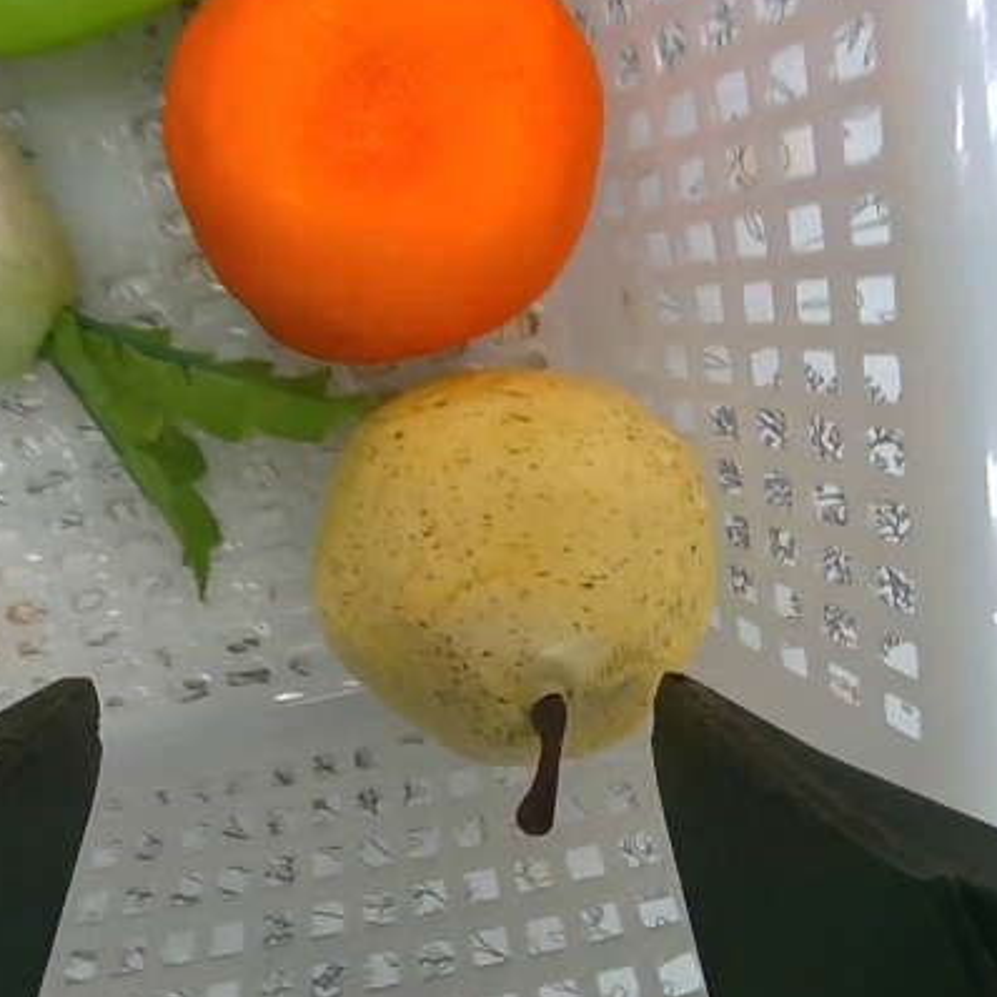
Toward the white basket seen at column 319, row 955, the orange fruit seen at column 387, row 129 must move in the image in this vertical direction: down.
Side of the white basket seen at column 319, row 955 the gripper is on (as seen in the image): right
